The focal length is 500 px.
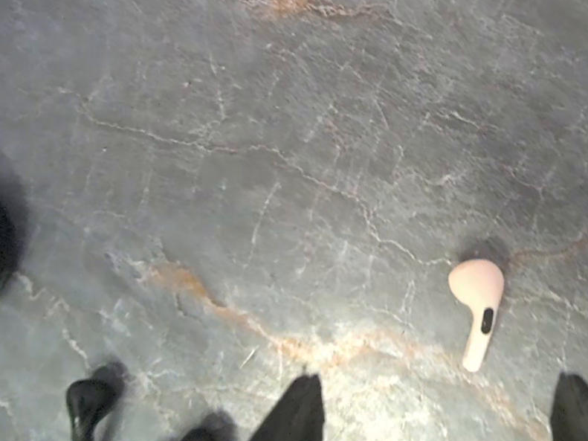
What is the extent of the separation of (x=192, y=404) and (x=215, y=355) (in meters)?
0.018

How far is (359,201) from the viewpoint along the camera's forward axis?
0.171 meters

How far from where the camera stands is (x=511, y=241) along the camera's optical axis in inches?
5.91

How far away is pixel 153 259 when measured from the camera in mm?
207

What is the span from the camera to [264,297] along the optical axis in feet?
0.622

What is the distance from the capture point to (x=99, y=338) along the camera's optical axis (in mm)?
220

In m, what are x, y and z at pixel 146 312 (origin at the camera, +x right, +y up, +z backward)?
(-0.048, -0.028, -0.210)

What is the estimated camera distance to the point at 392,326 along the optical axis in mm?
171

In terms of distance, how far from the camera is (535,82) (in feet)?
0.461

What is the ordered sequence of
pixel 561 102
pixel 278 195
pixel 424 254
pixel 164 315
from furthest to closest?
pixel 164 315, pixel 278 195, pixel 424 254, pixel 561 102

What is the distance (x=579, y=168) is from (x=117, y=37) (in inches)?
6.79

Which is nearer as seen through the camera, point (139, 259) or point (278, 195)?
point (278, 195)

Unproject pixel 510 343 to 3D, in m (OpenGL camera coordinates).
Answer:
(0.068, -0.037, -0.155)

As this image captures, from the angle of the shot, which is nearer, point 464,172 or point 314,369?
point 464,172

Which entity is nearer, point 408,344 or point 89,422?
point 408,344

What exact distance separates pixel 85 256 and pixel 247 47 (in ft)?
0.311

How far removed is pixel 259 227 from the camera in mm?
188

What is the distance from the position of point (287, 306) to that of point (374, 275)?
0.107 feet

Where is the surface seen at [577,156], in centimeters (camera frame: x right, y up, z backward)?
(8.6, 1.7, -13.8)

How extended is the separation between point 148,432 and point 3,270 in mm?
78

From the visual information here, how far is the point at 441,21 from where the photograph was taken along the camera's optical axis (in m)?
0.151

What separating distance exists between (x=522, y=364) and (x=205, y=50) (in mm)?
148

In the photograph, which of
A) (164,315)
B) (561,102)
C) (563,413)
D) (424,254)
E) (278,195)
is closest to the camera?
(563,413)
